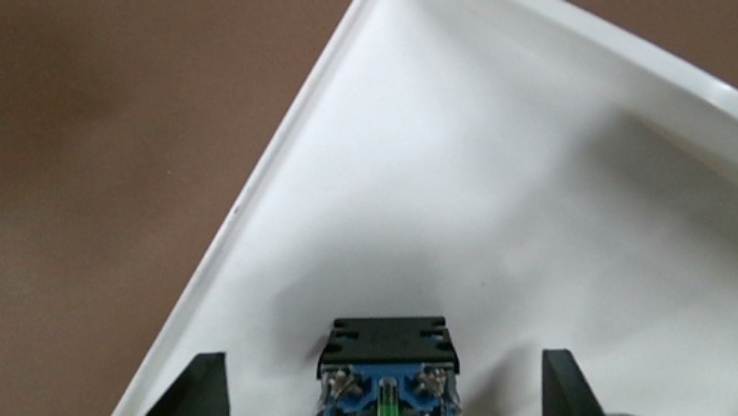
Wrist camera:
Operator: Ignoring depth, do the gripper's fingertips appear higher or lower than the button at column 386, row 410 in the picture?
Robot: Higher.
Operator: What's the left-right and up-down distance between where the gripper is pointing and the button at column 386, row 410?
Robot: Right by 2 millimeters, then down by 0 millimeters.
